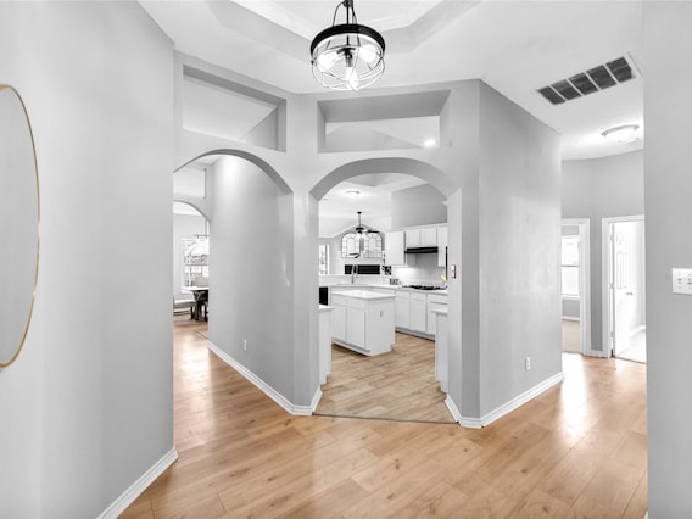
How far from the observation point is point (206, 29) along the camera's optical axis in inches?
86.9

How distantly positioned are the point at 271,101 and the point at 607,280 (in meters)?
5.14

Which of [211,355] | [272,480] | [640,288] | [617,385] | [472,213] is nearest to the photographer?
[272,480]

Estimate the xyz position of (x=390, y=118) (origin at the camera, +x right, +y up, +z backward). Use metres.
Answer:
(0.46, 1.47, -3.48)

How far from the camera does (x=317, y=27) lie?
244cm

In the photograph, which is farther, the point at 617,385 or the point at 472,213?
the point at 617,385

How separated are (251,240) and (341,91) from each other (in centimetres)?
191

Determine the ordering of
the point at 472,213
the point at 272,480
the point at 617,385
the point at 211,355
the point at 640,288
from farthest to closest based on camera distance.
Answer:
the point at 640,288 → the point at 211,355 → the point at 617,385 → the point at 472,213 → the point at 272,480

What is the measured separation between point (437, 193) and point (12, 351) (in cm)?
634

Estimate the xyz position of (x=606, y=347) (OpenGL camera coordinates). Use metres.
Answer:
(3.74, -1.28, -4.92)

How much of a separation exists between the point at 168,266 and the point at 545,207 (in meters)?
3.80

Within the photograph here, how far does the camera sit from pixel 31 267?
1213 millimetres

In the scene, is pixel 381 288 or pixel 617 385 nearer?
pixel 617 385

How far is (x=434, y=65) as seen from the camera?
8.72 ft

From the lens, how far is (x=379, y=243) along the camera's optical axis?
12299 millimetres

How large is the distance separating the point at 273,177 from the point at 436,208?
4.30m

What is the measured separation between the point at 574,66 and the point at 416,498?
3391 millimetres

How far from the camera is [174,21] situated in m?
2.12

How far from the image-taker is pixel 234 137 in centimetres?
426

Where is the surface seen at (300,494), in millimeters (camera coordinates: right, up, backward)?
(-286, -1441, -2020)

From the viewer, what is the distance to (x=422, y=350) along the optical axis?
17.3 ft

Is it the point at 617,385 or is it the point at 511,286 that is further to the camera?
the point at 617,385

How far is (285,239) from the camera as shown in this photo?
313 centimetres
